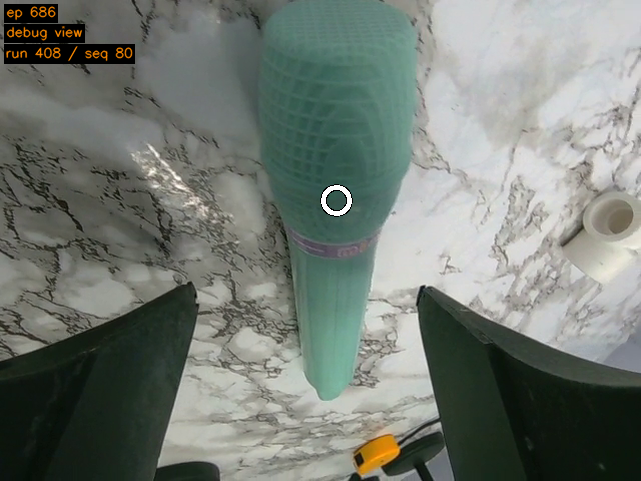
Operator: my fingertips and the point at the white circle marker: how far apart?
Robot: around 52 millimetres
